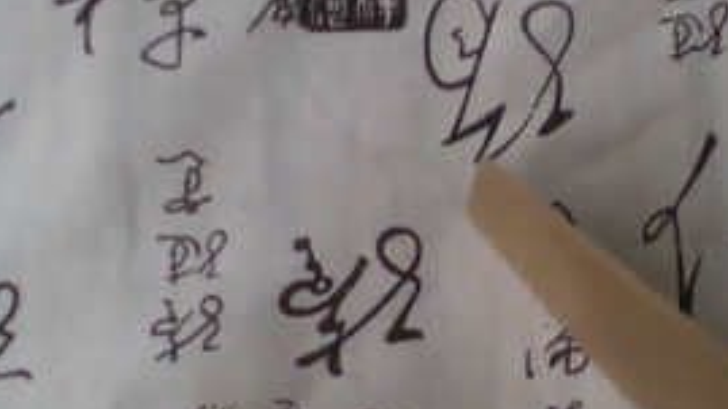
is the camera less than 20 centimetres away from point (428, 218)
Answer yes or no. No
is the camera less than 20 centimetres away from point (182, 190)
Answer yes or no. No
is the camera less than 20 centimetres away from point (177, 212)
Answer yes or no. No
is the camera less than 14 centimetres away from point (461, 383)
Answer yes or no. No
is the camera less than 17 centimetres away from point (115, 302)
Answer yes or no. No
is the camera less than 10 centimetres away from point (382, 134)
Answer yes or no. No
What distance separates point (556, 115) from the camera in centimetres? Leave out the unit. 32.8
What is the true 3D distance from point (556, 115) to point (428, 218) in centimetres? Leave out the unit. 4.4
